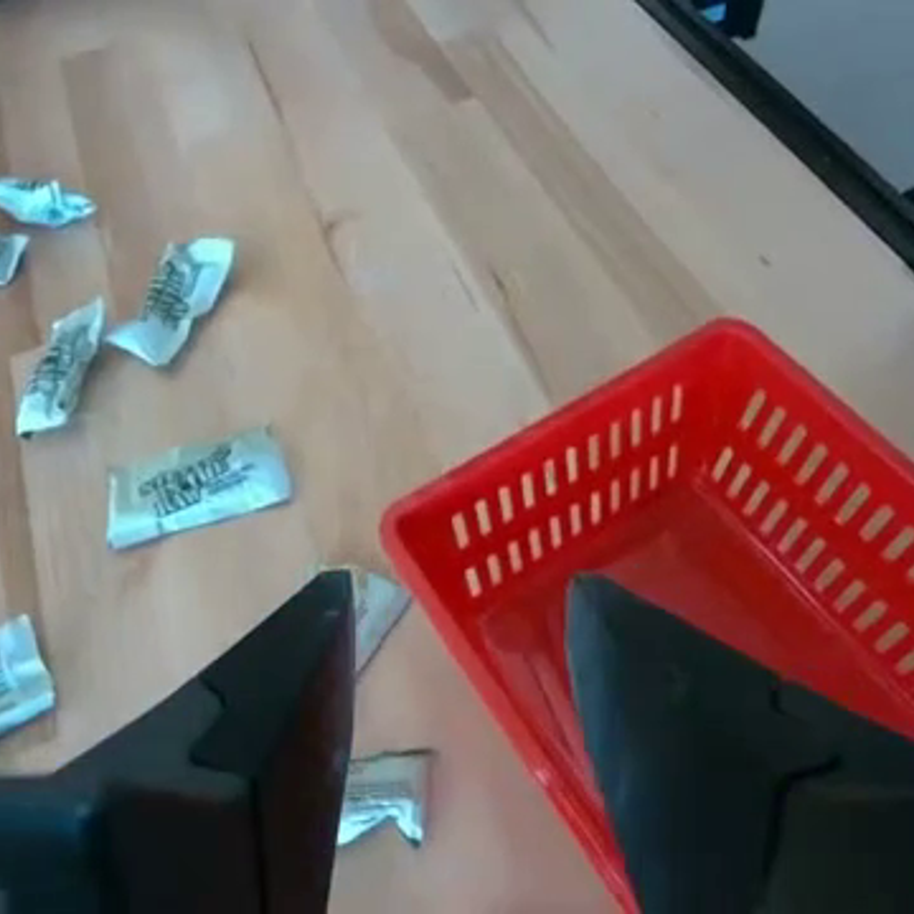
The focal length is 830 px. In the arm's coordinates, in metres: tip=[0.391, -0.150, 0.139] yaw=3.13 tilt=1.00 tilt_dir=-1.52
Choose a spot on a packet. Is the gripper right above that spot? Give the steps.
Packet: pixel (191, 270)
Going straight down, the gripper lands at: (478, 836)
Gap right in the image ≈ -0.098 m
Gap up in the image ≈ 0.204 m
Image right, in the arm's axes = (cos(yaw), sin(yaw)) = (cos(3.13), sin(3.13)) = (-1.000, 0.012)
Image up, in the arm's axes = (-sin(yaw), cos(yaw)) = (-0.012, -1.000)
Move = gap right * image right + gap up * image up = -0.098 * (-1.000, 0.012) + 0.204 * (-0.012, -1.000) = (0.096, -0.205) m
Target = tip + move = (0.391, -0.150) + (0.096, -0.205) = (0.487, -0.355) m
Length of the move = sqrt(0.096^2 + (-0.205)^2) = 0.226 m
Lined up (within 0.02 m)? 0.226 >= 0.02, so no
